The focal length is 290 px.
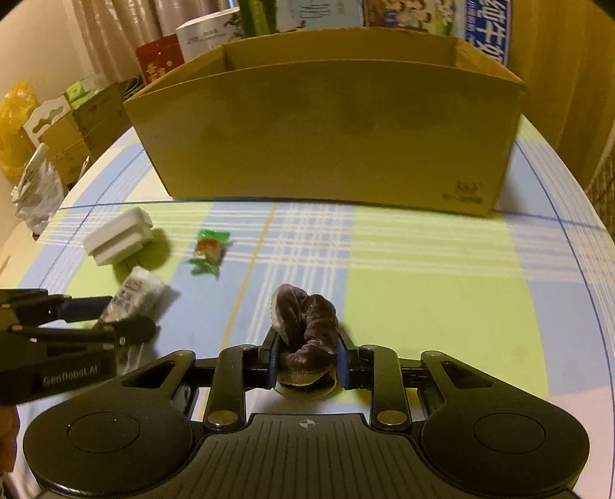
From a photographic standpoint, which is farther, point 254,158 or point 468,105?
point 254,158

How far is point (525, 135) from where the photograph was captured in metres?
0.327

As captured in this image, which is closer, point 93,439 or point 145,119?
point 93,439

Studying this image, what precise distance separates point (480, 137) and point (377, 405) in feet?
0.647

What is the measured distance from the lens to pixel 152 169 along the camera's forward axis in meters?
0.368

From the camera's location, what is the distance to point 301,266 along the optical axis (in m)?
0.221

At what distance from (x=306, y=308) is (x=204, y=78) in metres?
0.185

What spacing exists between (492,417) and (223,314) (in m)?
0.185

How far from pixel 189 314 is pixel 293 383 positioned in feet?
0.398

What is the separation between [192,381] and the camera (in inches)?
3.12

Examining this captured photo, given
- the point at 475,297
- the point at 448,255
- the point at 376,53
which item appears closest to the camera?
the point at 475,297

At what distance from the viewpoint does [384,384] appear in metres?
0.071

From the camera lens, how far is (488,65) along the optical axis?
184mm

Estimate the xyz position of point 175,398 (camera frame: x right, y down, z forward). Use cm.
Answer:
(-3.5, 3.9, 6.3)

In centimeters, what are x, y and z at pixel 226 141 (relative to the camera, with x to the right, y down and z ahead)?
(-6.9, -9.4, 22.9)

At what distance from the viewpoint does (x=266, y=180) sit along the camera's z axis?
258mm

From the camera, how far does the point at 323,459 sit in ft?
0.142

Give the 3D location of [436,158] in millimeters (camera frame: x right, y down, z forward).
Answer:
(98, -71, 198)

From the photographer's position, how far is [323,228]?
24.5cm

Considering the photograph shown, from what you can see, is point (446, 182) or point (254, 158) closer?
point (446, 182)

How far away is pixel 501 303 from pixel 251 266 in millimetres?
196

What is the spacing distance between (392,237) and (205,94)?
19.0cm

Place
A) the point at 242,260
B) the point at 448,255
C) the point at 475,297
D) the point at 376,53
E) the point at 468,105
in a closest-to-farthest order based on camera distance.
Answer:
1. the point at 468,105
2. the point at 475,297
3. the point at 448,255
4. the point at 242,260
5. the point at 376,53
